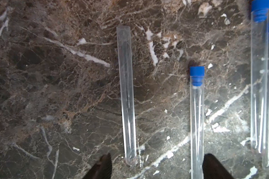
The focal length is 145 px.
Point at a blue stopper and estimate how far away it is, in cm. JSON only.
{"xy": [197, 75], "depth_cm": 15.5}
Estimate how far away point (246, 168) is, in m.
0.17
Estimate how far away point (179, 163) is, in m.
0.18
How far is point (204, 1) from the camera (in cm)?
16.1
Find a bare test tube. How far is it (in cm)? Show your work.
Position in the image: (127, 96)
Endpoints: (123, 25), (132, 166)
Size in the image = √((132 − 123)² + (166 − 25)²) = 141 px
Physical size ≈ 16.1 cm
Depth = focal length × physical size / size in the image = 145 × 16.1 / 141 = 16.6 cm
